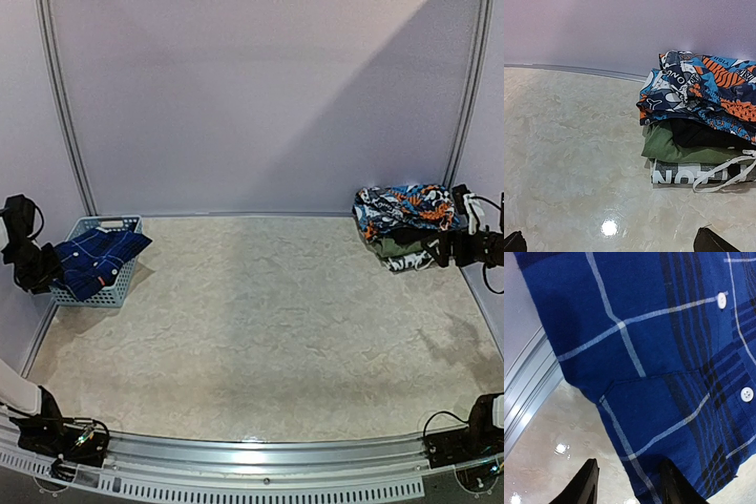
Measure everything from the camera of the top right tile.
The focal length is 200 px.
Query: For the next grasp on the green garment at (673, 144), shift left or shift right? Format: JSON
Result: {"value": "right"}
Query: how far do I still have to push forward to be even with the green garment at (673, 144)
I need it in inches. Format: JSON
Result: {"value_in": 8.7}
